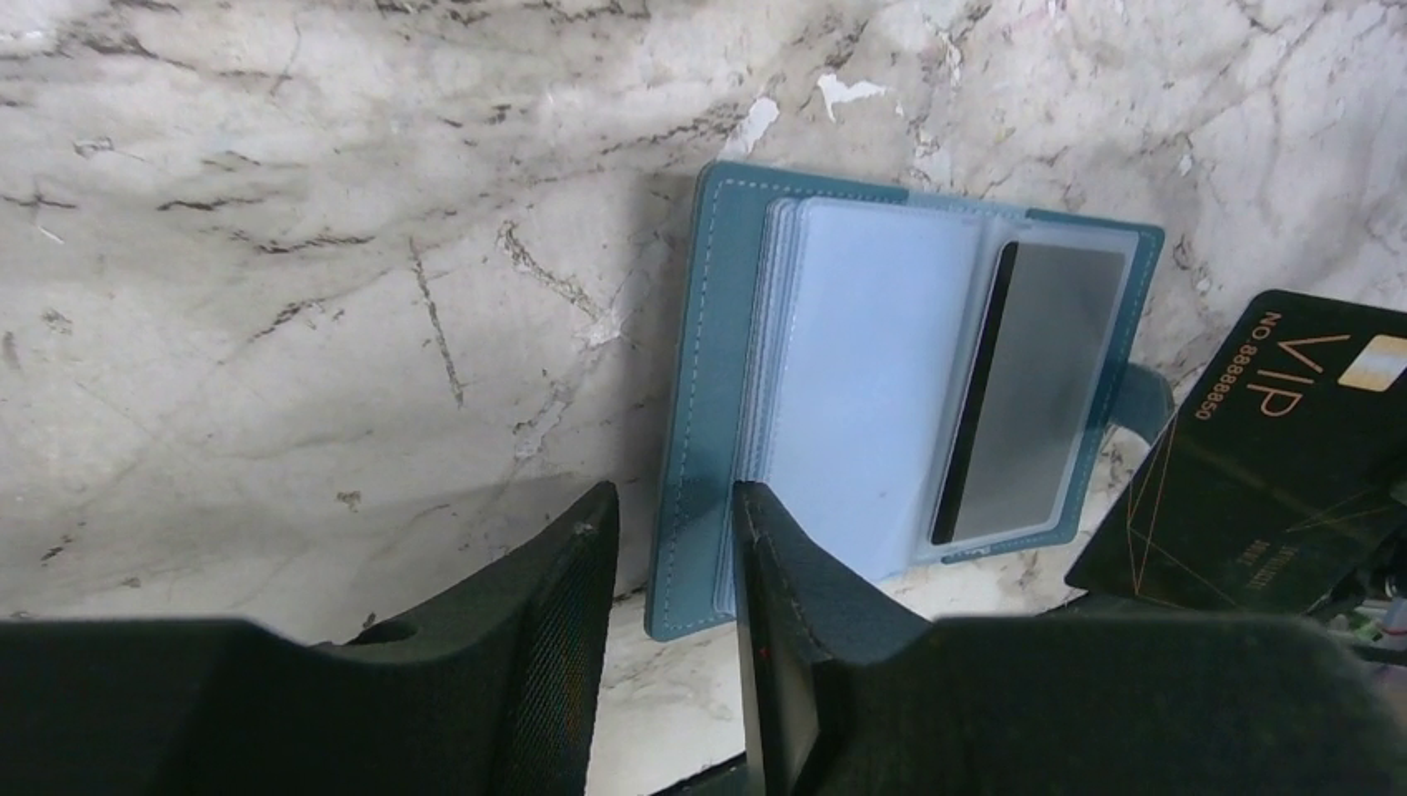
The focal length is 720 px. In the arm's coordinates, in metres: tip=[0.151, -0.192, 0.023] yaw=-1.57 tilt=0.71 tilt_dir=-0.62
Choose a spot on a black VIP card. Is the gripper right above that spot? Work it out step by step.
Black VIP card: pixel (1258, 509)
Where the gripper would land: (669, 490)
Offset right in the picture ≈ 0.116 m
Offset up in the picture ≈ -0.005 m
Picture right, in the arm's axes = (cos(yaw), sin(yaw)) = (cos(-1.57), sin(-1.57)) = (0.001, -1.000)
Picture up, in the arm's axes = (-sin(yaw), cos(yaw)) = (1.000, 0.001)
Move = offset right × picture right + offset up × picture up = 0.116 × (0.001, -1.000) + (-0.005) × (1.000, 0.001) = (-0.005, -0.116) m
New position = tip + move = (0.151, -0.192) + (-0.005, -0.116) = (0.146, -0.308) m
Length of the move = √((-0.005)² + (-0.116)²) = 0.116 m
Lined up (within 0.02 m)? 0.116 ≥ 0.02, so no
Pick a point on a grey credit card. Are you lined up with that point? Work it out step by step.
Grey credit card: pixel (1057, 282)
Where the gripper would land: (669, 490)
Offset right in the picture ≈ 0.113 m
Offset up in the picture ≈ 0.037 m
Picture right, in the arm's axes = (cos(yaw), sin(yaw)) = (cos(-1.57), sin(-1.57)) = (0.001, -1.000)
Picture up, in the arm's axes = (-sin(yaw), cos(yaw)) = (1.000, 0.001)
Move = offset right × picture right + offset up × picture up = 0.113 × (0.001, -1.000) + 0.037 × (1.000, 0.001) = (0.037, -0.113) m
New position = tip + move = (0.151, -0.192) + (0.037, -0.113) = (0.188, -0.305) m
Length of the move = √(0.037² + (-0.113)²) = 0.119 m
Lined up (within 0.02 m)? 0.119 ≥ 0.02, so no
